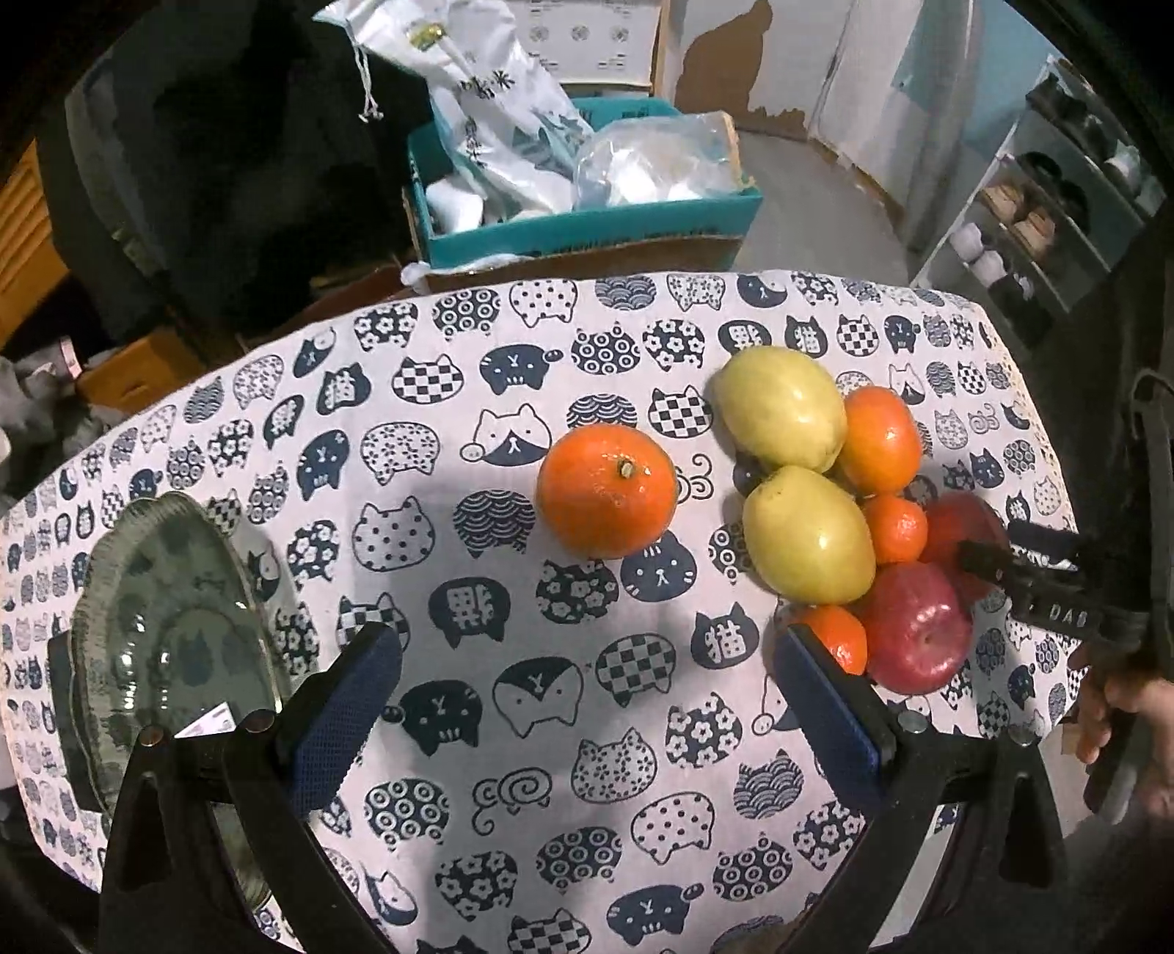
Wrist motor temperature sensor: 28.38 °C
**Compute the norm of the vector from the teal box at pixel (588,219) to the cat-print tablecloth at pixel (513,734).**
about 389 millimetres

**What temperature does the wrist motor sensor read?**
28.38 °C

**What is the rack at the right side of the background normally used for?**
It is used for storing shoes.

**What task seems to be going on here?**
Fruit on a table seems to be getting picked up or sorted with a gripper.

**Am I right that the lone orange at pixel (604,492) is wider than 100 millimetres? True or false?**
false

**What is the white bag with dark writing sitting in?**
The teal box.

